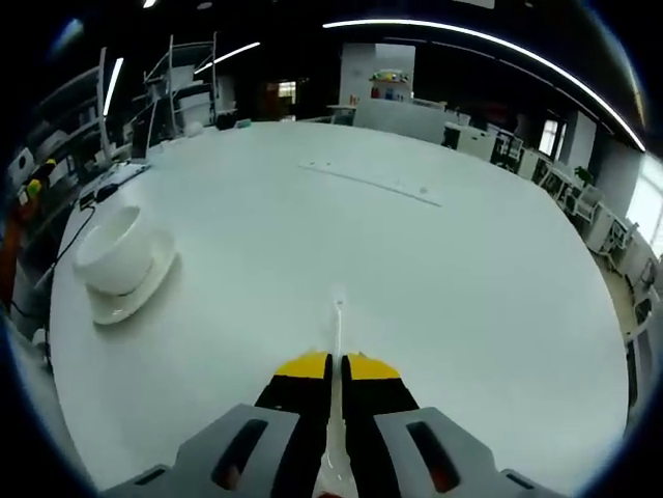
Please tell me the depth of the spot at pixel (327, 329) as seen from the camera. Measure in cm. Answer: roughly 16.0 cm
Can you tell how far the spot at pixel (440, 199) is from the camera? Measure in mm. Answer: roughly 340 mm
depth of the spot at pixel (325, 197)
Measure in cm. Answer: roughly 32.0 cm
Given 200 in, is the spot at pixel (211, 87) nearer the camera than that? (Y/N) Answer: Y
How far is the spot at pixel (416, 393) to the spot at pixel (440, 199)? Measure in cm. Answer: roughly 31.3 cm
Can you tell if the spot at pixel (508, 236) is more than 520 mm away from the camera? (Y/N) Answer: N
